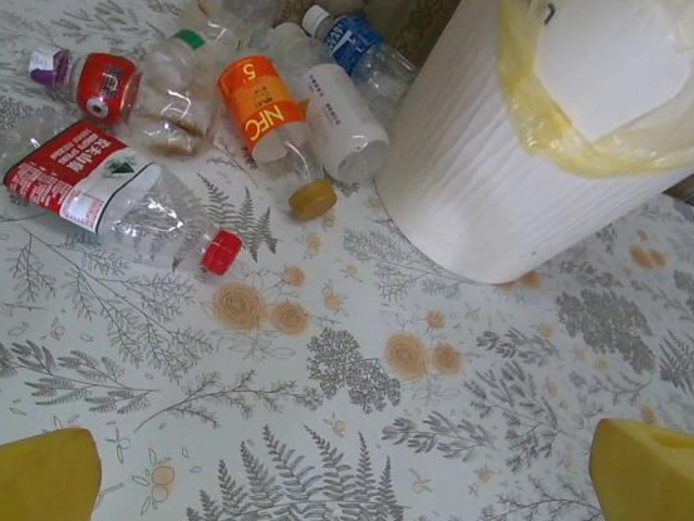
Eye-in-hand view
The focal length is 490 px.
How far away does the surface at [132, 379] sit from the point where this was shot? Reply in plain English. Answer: Estimated at 12.2 inches.
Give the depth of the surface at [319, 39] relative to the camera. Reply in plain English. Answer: Maybe 22.4 inches.
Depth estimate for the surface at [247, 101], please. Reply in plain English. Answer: 16.7 inches, roughly.
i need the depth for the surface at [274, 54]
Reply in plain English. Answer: Estimated at 20.4 inches.
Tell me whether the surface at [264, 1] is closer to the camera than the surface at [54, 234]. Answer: No
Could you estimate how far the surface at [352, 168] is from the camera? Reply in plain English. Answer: Roughly 18.4 inches from the viewpoint.
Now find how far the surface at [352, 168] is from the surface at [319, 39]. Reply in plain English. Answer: 7.9 inches
